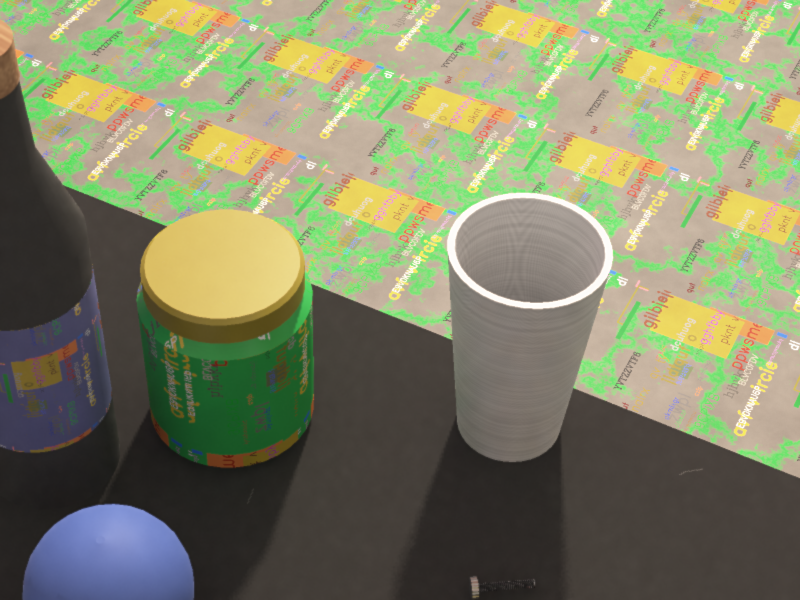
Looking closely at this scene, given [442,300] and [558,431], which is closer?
[558,431]

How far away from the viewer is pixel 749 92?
2.164m

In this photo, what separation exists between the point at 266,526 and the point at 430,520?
7.2 centimetres

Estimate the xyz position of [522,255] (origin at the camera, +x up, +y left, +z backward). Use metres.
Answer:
(0.020, -0.054, -0.703)

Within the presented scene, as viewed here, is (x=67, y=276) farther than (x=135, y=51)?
No

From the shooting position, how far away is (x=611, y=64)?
7.209ft

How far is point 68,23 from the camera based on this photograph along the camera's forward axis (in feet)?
7.299

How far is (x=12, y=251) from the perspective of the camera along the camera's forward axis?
594mm

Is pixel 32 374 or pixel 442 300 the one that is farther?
pixel 442 300

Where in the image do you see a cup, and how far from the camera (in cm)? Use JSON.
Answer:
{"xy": [517, 339], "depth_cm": 65.4}

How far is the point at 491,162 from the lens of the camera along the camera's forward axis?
2.047 meters

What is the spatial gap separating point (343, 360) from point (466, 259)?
0.347ft

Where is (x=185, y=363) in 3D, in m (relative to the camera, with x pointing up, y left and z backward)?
(-0.026, 0.089, -0.664)

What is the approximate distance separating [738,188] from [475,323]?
4.701 ft

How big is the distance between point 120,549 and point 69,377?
0.080 metres

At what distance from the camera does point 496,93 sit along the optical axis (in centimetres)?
214.6

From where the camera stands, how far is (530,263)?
0.706 meters

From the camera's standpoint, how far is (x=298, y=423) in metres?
0.715
